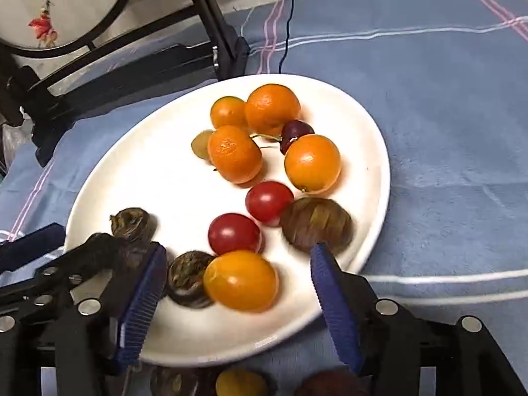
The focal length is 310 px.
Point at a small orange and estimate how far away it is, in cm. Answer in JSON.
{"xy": [311, 157], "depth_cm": 18.5}
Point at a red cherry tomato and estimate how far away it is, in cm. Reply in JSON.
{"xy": [266, 198], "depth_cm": 18.3}
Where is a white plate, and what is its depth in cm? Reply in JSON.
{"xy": [151, 169], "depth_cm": 28.9}
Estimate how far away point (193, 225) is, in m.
0.23
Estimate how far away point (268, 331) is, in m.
0.13
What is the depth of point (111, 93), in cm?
40.6
